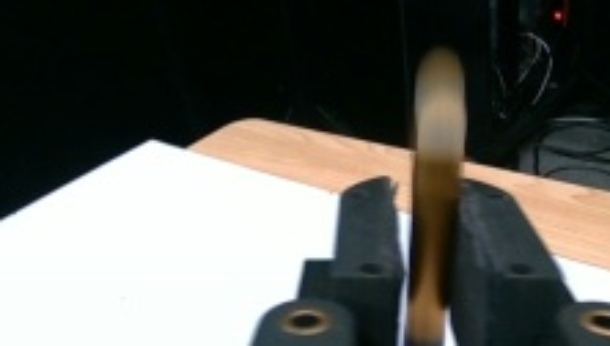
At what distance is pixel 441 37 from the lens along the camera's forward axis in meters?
1.345

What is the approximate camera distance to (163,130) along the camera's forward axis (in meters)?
1.353

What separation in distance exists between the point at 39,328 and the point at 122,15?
1.007m

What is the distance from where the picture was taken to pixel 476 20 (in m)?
1.399

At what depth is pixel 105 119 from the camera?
4.090ft

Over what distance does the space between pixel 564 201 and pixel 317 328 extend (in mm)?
331

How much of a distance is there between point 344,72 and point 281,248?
3.683 ft

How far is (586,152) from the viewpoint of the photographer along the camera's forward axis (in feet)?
5.507

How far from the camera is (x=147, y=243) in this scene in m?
0.381

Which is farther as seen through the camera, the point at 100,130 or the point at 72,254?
the point at 100,130

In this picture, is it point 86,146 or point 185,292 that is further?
point 86,146

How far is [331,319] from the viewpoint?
7.0 centimetres

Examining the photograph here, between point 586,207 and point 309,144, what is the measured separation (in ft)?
0.757

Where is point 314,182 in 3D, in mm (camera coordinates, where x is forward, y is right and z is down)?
(437, 8, 7)

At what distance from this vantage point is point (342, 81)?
1448 mm

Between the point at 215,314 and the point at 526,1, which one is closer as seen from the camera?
the point at 215,314

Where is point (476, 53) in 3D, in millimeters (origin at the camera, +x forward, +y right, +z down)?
(1433, 419, -290)
